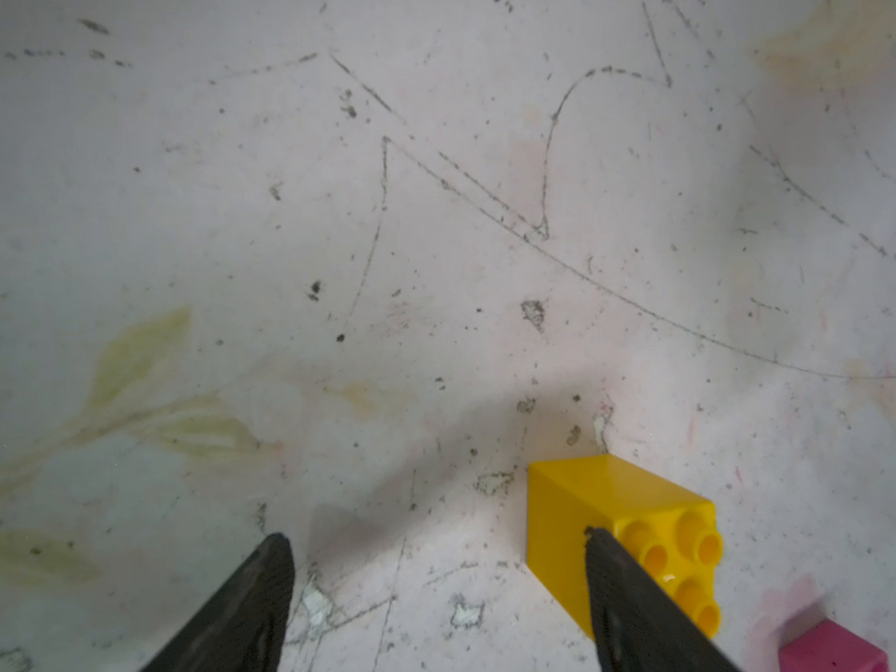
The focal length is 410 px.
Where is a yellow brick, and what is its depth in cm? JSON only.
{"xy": [582, 492], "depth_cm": 10.9}
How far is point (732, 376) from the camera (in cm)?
15.6
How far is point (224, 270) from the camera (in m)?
0.10
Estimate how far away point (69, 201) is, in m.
0.09
